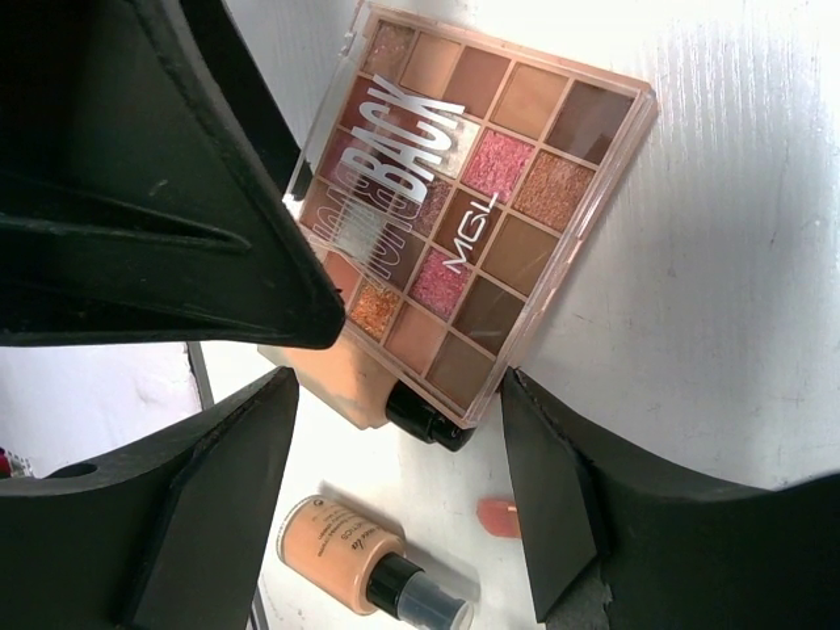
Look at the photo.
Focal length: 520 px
Rotate this picture by 180°. Which side is the multicolour eyeshadow palette on relative to the beige bottle seen at [343, 551], right or left? left
To swap the beige bottle seen at [343, 551] and the multicolour eyeshadow palette, which way should someone at the camera slide the multicolour eyeshadow palette, right or left? left
A rope from the camera is just long enough to reach the beige bottle seen at [343, 551]. Would it reach the multicolour eyeshadow palette too? yes
If both were the same real size, which would look bigger in the photo: the multicolour eyeshadow palette or the beige bottle seen at [343, 551]? the multicolour eyeshadow palette
